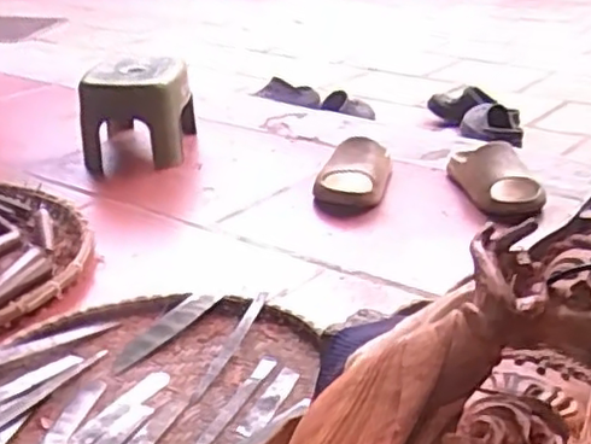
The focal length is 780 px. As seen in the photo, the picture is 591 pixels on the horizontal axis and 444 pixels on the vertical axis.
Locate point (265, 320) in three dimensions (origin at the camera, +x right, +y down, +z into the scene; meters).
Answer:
(-0.030, 0.105, 0.821)

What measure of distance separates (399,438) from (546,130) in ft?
5.692

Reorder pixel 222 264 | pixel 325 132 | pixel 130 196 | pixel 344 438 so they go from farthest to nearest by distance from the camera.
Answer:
1. pixel 325 132
2. pixel 130 196
3. pixel 222 264
4. pixel 344 438

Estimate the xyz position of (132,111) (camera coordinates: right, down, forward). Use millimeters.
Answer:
(-259, -174, 1288)

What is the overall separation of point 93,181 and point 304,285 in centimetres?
47.5

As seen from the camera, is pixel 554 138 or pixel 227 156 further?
pixel 554 138

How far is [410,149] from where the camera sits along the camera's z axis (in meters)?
1.385

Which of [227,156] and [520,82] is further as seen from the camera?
[520,82]

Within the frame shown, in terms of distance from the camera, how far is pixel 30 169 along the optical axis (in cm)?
131.2

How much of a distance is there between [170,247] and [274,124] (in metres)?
0.529

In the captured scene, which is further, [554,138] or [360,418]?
[554,138]

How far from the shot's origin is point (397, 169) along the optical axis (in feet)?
4.191

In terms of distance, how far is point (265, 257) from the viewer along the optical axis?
1.016 meters

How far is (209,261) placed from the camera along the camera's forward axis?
1.024 metres

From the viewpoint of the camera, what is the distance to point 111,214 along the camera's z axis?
1.136 metres

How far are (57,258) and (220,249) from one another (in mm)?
203

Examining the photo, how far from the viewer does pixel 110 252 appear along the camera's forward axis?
1.048 metres

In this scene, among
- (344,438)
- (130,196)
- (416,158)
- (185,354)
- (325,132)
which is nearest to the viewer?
(344,438)

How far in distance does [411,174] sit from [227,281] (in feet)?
1.349

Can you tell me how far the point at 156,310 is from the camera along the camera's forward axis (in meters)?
0.848

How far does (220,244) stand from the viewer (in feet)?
3.454

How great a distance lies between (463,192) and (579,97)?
41.15 inches

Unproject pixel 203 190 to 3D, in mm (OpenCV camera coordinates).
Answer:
(-136, -46, 1189)
